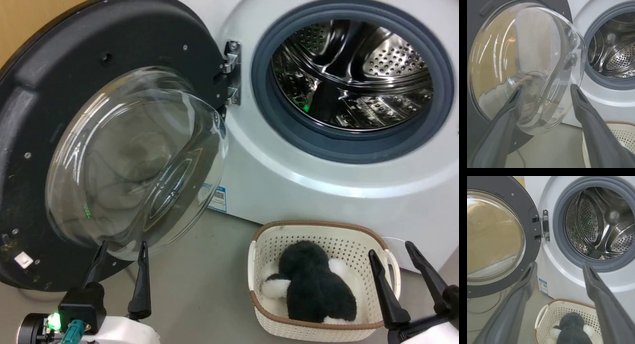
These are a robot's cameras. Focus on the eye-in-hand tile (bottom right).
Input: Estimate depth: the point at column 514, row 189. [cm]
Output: 39.4 cm.
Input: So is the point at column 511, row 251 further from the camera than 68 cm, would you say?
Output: No.
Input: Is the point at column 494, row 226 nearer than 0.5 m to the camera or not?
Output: Yes.
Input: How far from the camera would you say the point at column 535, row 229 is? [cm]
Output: 49.5 cm.
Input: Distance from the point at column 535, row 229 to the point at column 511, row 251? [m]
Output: 0.136 m.
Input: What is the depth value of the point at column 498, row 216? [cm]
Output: 39.0 cm.
